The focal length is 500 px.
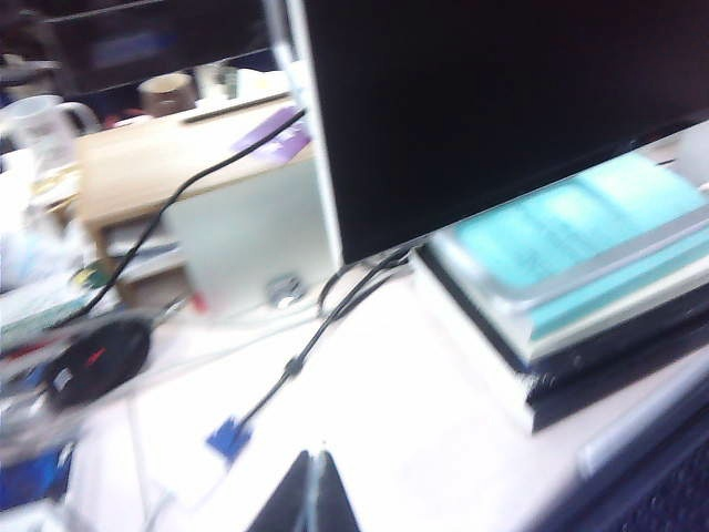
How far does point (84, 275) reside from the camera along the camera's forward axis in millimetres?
549

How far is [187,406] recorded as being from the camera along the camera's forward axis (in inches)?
19.61

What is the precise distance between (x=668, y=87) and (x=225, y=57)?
440 mm

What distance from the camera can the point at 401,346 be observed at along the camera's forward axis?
528 mm

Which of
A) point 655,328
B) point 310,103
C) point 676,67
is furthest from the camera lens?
point 655,328

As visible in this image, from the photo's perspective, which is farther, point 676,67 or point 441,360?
point 441,360

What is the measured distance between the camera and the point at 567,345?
44.8 centimetres

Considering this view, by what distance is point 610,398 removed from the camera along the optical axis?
0.465 metres

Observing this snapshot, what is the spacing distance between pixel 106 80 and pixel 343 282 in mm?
336

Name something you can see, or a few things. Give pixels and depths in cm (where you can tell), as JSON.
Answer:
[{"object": "black mouse", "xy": [98, 359], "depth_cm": 50.7}, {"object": "blue cable plug", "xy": [227, 440]}]

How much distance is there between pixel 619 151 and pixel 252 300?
40.2cm

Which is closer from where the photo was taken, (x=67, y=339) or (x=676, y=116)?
(x=676, y=116)

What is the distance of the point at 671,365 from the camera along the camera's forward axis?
0.484 metres

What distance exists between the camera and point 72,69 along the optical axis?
1.711ft

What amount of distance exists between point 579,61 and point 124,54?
445 millimetres

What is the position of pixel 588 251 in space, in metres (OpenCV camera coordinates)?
(0.208, -0.015, 0.467)

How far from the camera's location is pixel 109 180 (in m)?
0.559

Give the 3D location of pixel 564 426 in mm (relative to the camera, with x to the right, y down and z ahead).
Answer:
(178, 141, 449)
